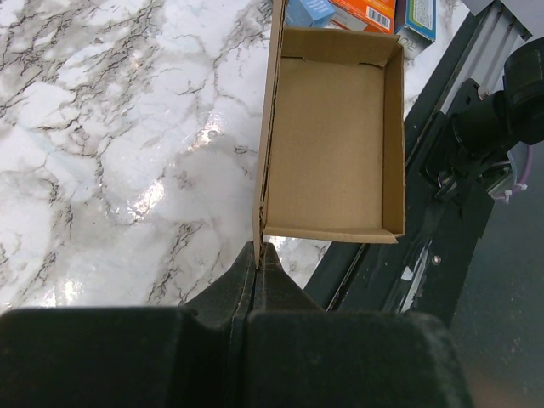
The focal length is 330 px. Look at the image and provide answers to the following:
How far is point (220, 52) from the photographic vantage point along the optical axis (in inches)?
12.90

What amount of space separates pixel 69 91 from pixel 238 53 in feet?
0.525

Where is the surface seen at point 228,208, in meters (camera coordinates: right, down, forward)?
(-0.040, 0.000, 0.290)

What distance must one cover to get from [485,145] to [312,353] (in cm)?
45.1

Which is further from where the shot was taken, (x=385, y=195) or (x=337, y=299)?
(x=337, y=299)

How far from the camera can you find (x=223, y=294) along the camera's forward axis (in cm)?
8.6

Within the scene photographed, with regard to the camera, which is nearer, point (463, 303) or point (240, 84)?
point (240, 84)

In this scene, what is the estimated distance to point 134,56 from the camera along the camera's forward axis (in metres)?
0.291

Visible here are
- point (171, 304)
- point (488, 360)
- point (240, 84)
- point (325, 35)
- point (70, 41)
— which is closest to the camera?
point (325, 35)

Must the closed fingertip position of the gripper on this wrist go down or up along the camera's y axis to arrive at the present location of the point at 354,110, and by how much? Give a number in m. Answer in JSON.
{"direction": "up", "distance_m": 0.086}

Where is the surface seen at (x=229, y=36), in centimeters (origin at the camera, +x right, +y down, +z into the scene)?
(-4.5, -17.5, 33.7)

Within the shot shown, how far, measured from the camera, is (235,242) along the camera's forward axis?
0.285 metres

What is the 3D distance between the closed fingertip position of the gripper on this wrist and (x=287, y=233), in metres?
0.049

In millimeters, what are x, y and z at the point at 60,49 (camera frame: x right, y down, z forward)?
(-174, -129, 268)

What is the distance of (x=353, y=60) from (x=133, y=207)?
0.197 m

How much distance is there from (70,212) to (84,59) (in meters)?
0.131

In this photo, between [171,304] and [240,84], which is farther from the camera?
[240,84]

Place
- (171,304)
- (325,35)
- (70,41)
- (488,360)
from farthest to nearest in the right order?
1. (488,360)
2. (70,41)
3. (171,304)
4. (325,35)

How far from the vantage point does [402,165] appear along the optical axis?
20.7 centimetres

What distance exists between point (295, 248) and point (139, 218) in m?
0.136

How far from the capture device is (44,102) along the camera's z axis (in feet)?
0.832

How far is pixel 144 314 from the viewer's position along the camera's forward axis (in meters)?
0.033

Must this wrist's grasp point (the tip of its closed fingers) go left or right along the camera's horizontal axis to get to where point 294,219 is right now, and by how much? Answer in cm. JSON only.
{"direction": "right", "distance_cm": 2.0}

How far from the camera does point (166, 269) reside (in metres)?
0.258

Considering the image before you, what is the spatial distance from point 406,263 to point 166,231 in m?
0.246

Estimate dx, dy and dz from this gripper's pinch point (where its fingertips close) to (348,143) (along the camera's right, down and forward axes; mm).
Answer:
(56, -63, 77)

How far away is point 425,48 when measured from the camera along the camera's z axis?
420 mm
